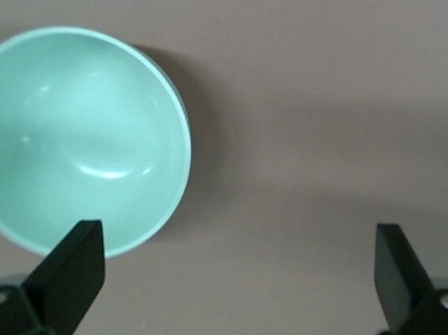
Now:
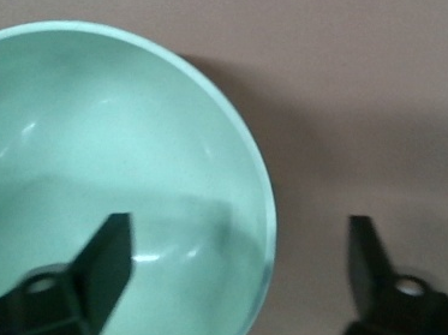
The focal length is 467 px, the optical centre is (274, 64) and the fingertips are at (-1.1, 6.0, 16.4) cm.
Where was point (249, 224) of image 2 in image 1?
[178, 157]
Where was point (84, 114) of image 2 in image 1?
[79, 85]
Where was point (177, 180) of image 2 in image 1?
[137, 127]
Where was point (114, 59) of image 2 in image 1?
[100, 49]
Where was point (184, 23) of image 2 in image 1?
[146, 26]
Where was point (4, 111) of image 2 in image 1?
[28, 79]
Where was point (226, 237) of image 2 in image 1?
[165, 163]
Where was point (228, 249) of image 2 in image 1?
[166, 170]
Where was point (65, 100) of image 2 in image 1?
[67, 72]
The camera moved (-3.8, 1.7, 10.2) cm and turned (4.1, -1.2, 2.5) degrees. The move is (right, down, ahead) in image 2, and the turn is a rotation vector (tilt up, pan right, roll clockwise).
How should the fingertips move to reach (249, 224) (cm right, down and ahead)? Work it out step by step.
Same point in image 1: (178, 157)
Lens distortion: small
With the camera's turn undone = (178, 157) rotated by (-4.1, 1.2, -2.5) degrees = (192, 196)
Disparity in x = 192 - 249 = -57 px
Pixels from centre = 192 - 274 = -82 px
Depth = (focal length * move right - pixels from centre * move ahead) / disparity = (467 * (-3.8) - (-82) * 10.2) / (-57) = (-1774.6 - (-836.4)) / (-57) = -938.2 / (-57) = 16.5 cm
Right of the camera = (x - centre x) * depth / focal length = (249 - 274) * 16.5 / 467 = -0.9 cm
Down from the camera = (y - centre y) * depth / focal length = (224 - 64) * 16.5 / 467 = 5.7 cm
Offset = (right, down, depth) - fingertips = (-0.9, 5.7, 16.5) - (-1.1, 6.0, 16.4) = (0.2, -0.3, 0.1) cm
Between the fingers? yes
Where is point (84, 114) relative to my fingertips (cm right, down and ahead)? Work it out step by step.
Same point in image 1: (79, 85)
Lens distortion: small, but the point shifts too little to triangulate reliably
Estimated depth ≈ 19.3 cm
Right of the camera = (x - centre x) * depth / focal length = (84 - 274) * 19.3 / 467 = -7.9 cm
Down from the camera = (y - centre y) * depth / focal length = (114 - 64) * 19.3 / 467 = 2.1 cm
Offset = (right, down, depth) - fingertips = (-7.9, 2.1, 19.3) - (-1.1, 6.0, 16.4) = (-6.8, -3.9, 2.9) cm
Between the fingers? no
